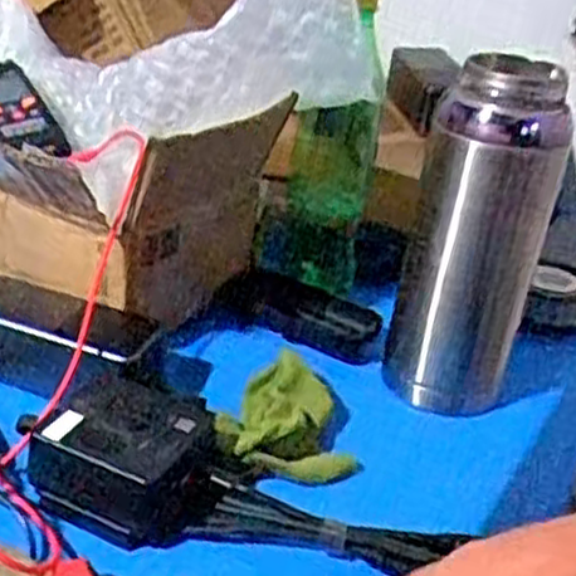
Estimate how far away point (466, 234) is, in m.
0.560
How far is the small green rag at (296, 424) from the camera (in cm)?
58.7
